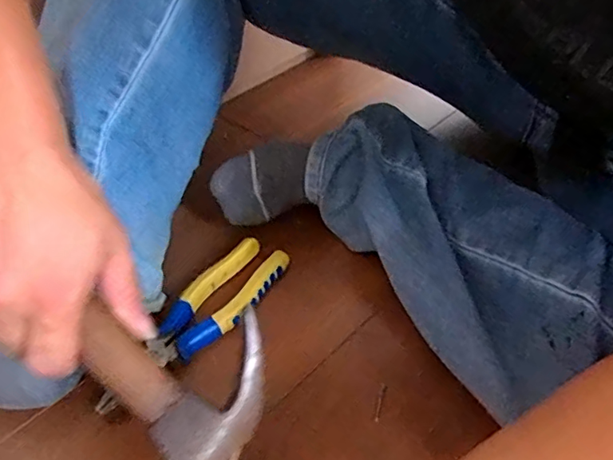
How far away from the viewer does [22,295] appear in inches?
9.69

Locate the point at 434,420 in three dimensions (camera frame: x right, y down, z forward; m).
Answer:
(0.090, 0.134, 0.367)

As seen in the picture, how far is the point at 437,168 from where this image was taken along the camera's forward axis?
45.8 centimetres

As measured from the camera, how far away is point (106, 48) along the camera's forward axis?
379 mm

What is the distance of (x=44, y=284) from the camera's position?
0.816ft

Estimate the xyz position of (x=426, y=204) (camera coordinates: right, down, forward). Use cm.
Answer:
(10.1, -2.2, 43.8)

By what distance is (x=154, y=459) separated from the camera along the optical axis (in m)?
0.354

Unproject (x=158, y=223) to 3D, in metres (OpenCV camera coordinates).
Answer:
(-0.127, -0.006, 0.441)

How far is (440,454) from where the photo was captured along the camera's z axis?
13.73 inches

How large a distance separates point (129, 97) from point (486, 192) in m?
0.288

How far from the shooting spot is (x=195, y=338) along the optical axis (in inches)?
16.27

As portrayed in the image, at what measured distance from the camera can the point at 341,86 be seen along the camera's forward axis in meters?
0.739

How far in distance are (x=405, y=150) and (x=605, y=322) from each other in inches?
9.25

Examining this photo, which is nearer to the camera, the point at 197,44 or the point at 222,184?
the point at 197,44

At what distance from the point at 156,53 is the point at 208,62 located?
52 millimetres

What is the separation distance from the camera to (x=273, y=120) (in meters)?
0.685

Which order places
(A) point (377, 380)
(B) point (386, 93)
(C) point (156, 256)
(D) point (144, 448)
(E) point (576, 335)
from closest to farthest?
1. (E) point (576, 335)
2. (D) point (144, 448)
3. (A) point (377, 380)
4. (C) point (156, 256)
5. (B) point (386, 93)

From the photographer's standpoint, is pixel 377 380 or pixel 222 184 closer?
pixel 377 380

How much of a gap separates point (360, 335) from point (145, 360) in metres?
0.190

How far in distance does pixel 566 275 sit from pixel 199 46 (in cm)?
31.6

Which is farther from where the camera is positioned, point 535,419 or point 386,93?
point 386,93

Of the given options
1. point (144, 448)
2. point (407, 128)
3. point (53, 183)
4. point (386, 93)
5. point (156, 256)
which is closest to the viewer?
point (53, 183)

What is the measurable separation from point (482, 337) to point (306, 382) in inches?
5.34
